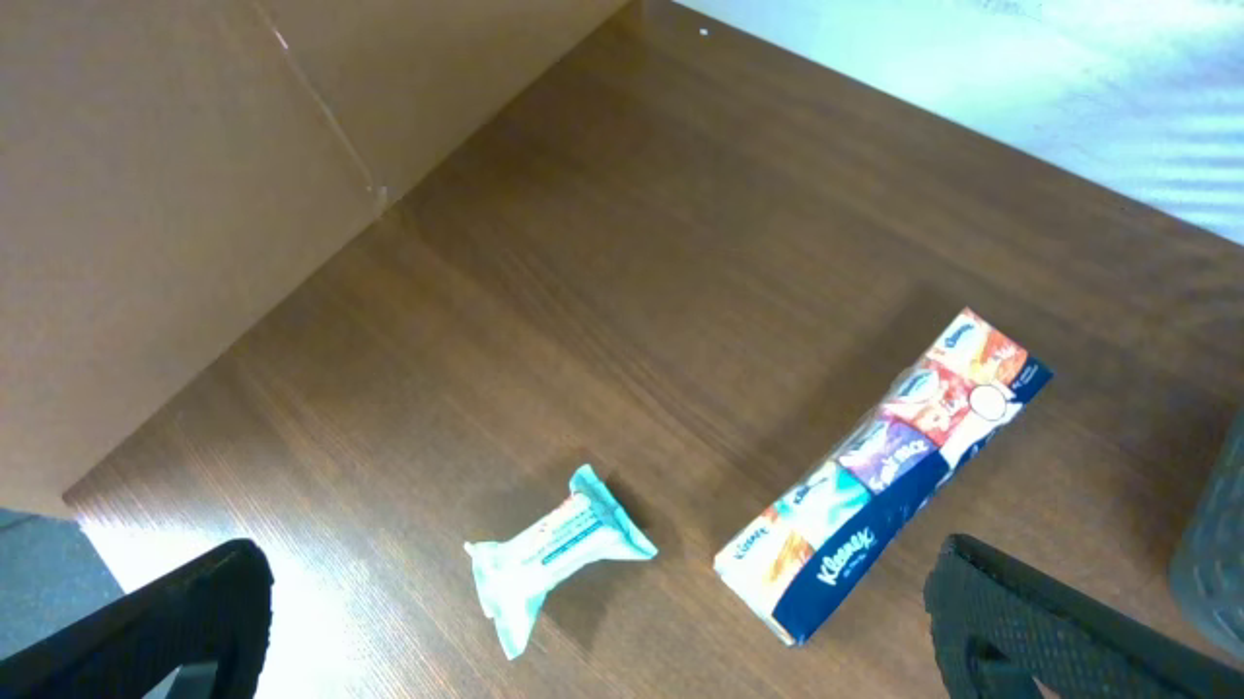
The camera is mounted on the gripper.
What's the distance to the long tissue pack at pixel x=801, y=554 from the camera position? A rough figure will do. I'd say 403 millimeters.
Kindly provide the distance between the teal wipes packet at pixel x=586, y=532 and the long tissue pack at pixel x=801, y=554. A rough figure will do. Straight line: 144 millimeters.
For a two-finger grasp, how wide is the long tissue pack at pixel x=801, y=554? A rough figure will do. Approximately 62 millimeters.
